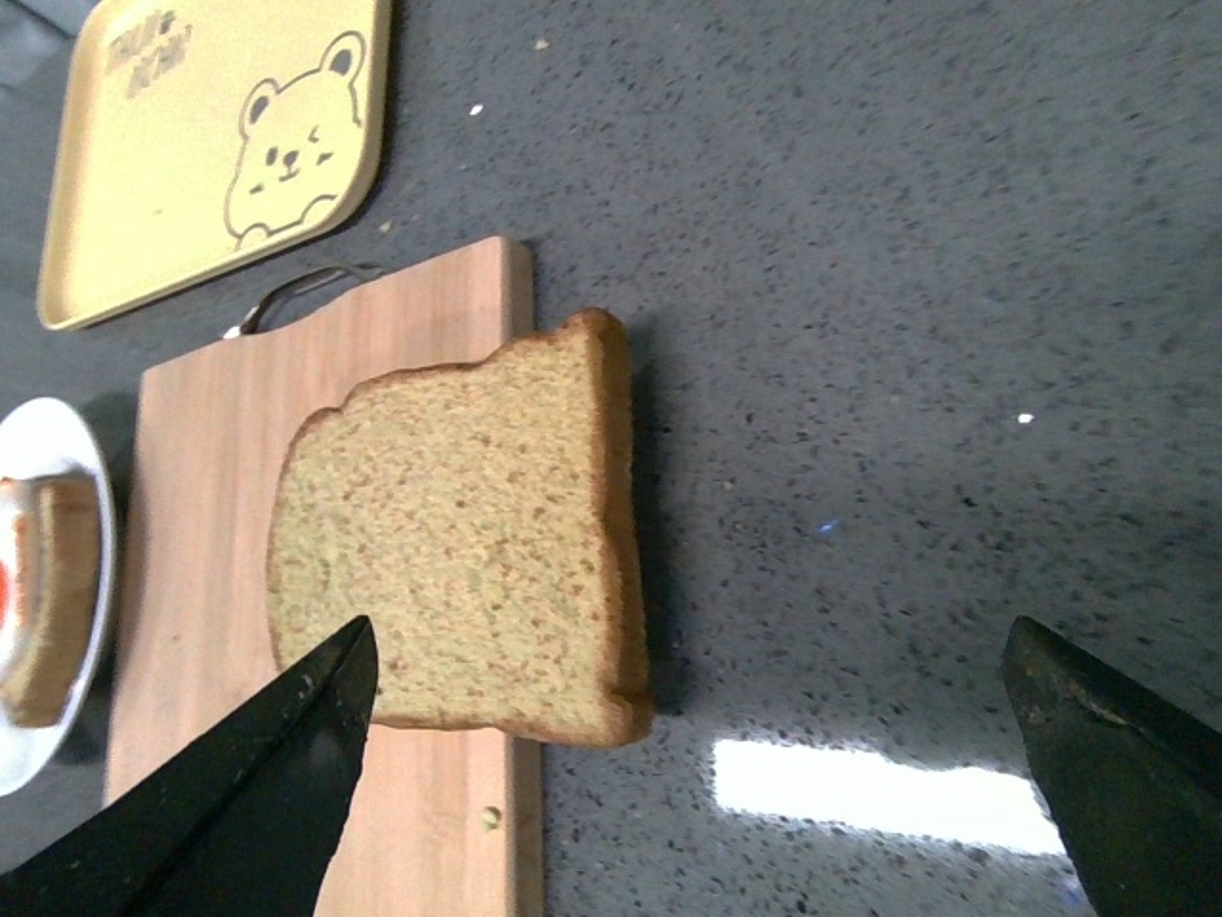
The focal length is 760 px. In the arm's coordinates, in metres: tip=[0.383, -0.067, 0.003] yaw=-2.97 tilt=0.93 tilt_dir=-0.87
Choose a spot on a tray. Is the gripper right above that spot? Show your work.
Tray: pixel (222, 125)
Going straight down, the gripper lands at: (881, 647)
Error right in the picture ≈ -0.321 m
Error up in the picture ≈ 0.271 m
Picture right, in the arm's axes = (cos(yaw), sin(yaw)) = (cos(-2.97), sin(-2.97)) = (-0.985, -0.171)
Picture up, in the arm's axes = (-sin(yaw), cos(yaw)) = (0.171, -0.985)
Move = error right × picture right + error up × picture up = -0.321 × (-0.985, -0.171) + 0.271 × (0.171, -0.985) = (0.363, -0.212) m
Target = tip + move = (0.383, -0.067) + (0.363, -0.212) = (0.746, -0.279) m
Distance to move = √(0.363² + (-0.212)²) = 0.420 m
Lined up (within 0.02 m)? 0.420 ≥ 0.02, so no
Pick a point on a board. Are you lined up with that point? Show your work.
Board: pixel (443, 831)
Going straight down, the gripper lands at: (881, 647)
Error right in the picture ≈ -0.131 m
Error up in the picture ≈ -0.057 m
Picture right, in the arm's axes = (cos(yaw), sin(yaw)) = (cos(-2.97), sin(-2.97)) = (-0.985, -0.171)
Picture up, in the arm's axes = (-sin(yaw), cos(yaw)) = (0.171, -0.985)
Move = error right × picture right + error up × picture up = -0.131 × (-0.985, -0.171) + (-0.057) × (0.171, -0.985) = (0.119, 0.079) m
Target = tip + move = (0.383, -0.067) + (0.119, 0.079) = (0.502, 0.012) m
Distance to move = √(0.119² + 0.079²) = 0.143 m
Lined up (within 0.02 m)? 0.143 ≥ 0.02, so no
